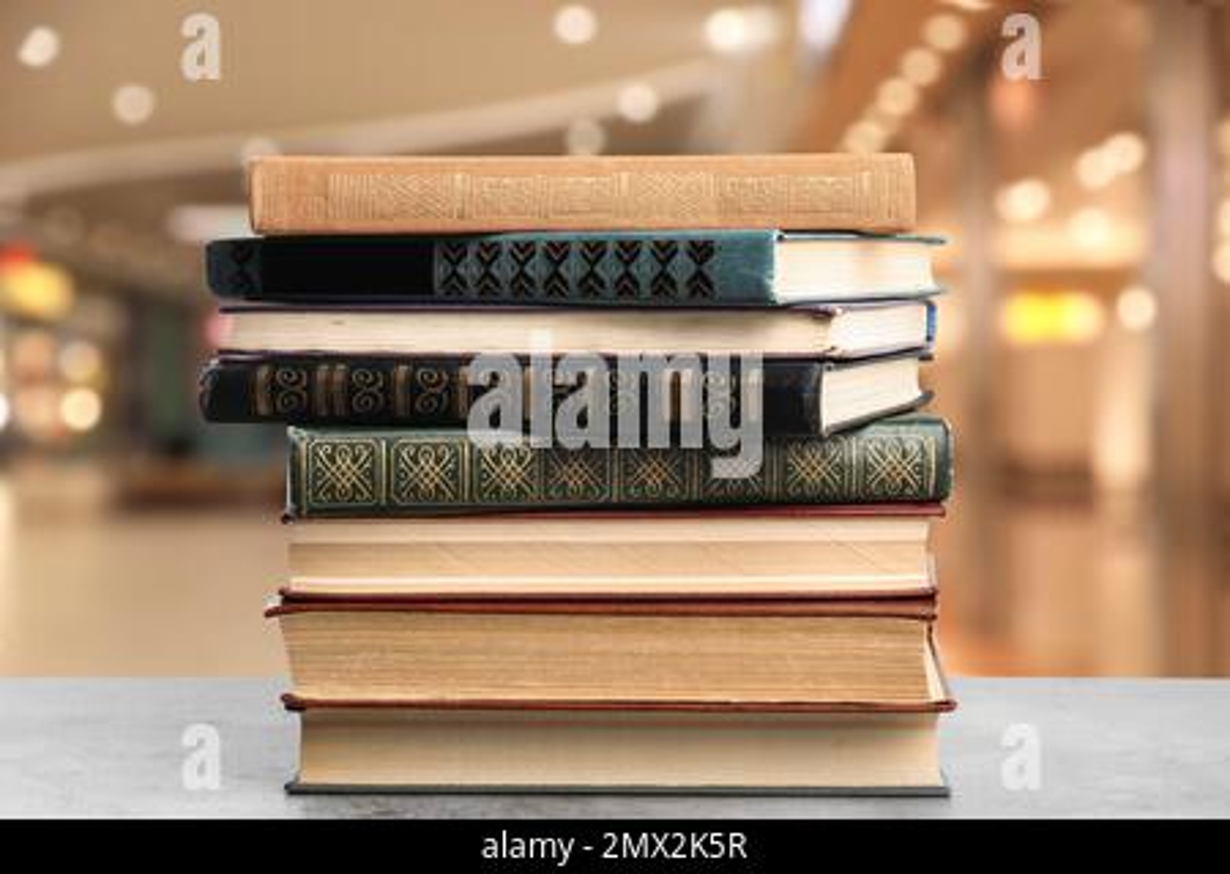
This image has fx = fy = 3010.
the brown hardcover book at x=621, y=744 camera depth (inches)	37
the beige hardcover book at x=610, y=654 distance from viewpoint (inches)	36
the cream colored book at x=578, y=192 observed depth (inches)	37
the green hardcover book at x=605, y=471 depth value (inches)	37
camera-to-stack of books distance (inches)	37
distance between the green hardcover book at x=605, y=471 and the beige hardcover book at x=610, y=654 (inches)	2
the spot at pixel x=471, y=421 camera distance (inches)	37
